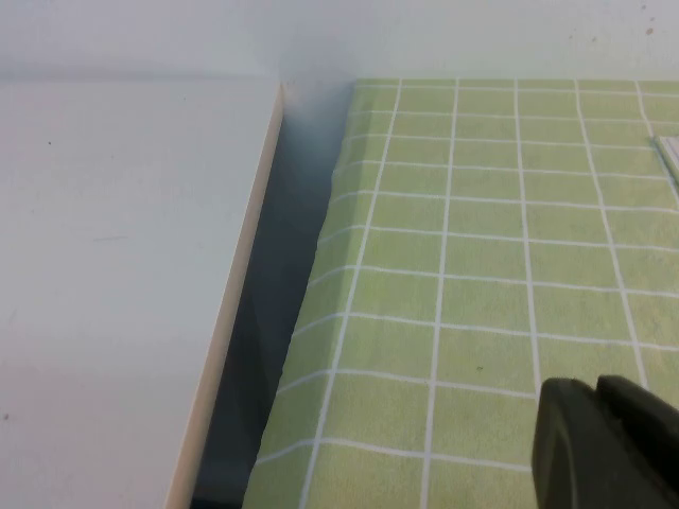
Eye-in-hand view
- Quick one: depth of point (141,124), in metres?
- Approximately 0.517 m.
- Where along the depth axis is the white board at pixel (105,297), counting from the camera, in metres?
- It's about 0.357 m away.
